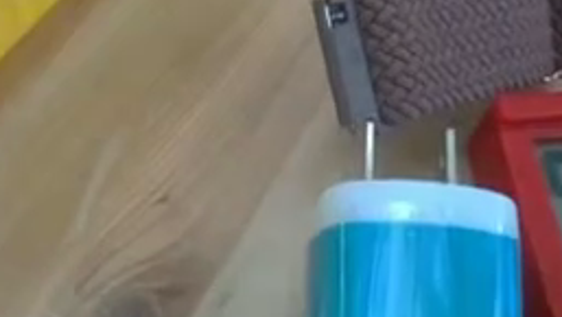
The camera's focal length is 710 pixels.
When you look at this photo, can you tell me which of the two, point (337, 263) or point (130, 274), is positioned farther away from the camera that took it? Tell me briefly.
Point (130, 274) is further away.

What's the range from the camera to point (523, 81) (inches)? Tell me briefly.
Close to 5.0 inches.

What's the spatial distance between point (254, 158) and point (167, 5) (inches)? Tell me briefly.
Somewhere around 1.4 inches.

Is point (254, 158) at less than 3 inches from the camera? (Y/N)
N.

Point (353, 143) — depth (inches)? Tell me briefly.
That's 5.1 inches.

